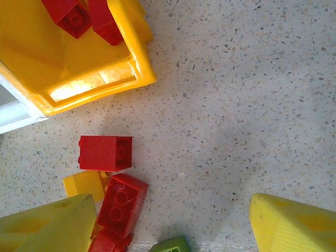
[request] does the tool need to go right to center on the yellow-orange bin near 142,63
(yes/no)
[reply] No.
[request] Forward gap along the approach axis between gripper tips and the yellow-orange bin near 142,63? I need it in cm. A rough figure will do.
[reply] Close to 10 centimeters.
